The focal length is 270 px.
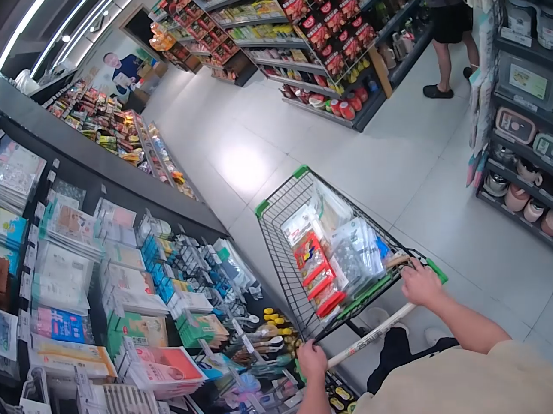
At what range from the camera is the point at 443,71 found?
1443 mm

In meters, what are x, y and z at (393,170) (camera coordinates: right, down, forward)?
(0.858, -0.261, 1.790)

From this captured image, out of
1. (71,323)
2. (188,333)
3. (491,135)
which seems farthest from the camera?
(188,333)

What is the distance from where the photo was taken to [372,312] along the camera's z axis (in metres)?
1.421

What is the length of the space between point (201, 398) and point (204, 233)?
134.2cm

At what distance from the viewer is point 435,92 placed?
66.37 inches

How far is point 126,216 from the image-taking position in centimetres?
151.4

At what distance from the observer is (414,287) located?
579mm

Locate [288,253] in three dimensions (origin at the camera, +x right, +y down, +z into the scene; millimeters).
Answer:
(56, 231, 1287)

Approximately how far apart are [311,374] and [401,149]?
1.678 meters

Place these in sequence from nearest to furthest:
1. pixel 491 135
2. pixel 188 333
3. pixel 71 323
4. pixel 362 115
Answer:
1. pixel 71 323
2. pixel 491 135
3. pixel 188 333
4. pixel 362 115

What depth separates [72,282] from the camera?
31.13 inches

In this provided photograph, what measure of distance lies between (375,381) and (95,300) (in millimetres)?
1189

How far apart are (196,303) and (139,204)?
893 mm

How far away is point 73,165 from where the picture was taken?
1.265 metres

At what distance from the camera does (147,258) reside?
1.459m

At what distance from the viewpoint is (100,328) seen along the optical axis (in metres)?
0.860

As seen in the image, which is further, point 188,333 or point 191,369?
point 188,333

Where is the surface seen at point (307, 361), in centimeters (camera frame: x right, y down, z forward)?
(8.4, 45.2, 66.9)

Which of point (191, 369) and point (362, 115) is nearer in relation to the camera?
point (191, 369)

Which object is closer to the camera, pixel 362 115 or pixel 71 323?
pixel 71 323

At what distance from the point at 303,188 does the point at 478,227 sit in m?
1.076

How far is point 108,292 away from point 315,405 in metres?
0.915
